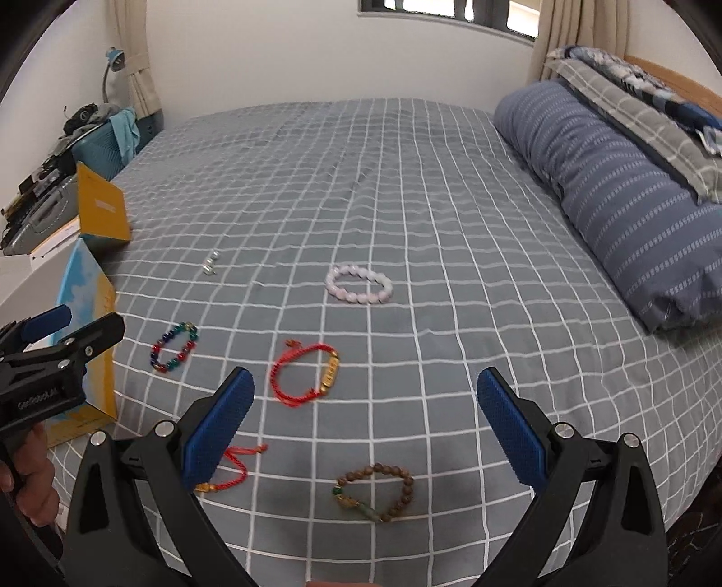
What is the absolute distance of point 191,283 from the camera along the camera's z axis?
0.330 m

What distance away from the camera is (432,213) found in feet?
1.515

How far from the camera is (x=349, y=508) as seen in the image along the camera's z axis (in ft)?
0.570

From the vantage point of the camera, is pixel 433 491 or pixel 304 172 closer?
pixel 433 491

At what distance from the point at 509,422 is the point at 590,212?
488 millimetres

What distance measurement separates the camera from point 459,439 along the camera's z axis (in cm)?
21.4

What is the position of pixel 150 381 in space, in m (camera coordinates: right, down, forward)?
(-0.247, 0.098, 0.230)

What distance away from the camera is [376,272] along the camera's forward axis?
350mm

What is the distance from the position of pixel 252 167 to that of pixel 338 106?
47.6 centimetres

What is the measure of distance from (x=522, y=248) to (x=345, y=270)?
28.6cm

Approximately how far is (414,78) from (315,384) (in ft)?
3.593

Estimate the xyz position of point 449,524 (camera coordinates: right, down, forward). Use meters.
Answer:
(0.066, 0.189, 0.163)

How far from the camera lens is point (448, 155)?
66.7 cm

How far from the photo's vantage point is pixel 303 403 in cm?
23.4

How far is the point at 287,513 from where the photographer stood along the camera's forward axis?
0.166 meters

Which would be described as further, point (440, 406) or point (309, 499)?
point (440, 406)

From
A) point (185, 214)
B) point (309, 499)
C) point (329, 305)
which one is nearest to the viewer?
point (309, 499)
